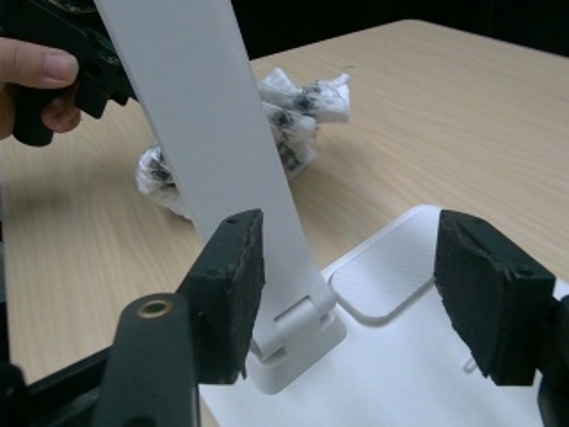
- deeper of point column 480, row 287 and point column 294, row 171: point column 294, row 171
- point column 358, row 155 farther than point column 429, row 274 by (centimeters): 12.8
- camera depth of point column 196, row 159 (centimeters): 13.2
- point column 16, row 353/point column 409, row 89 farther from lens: point column 409, row 89
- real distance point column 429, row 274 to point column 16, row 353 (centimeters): 21.6
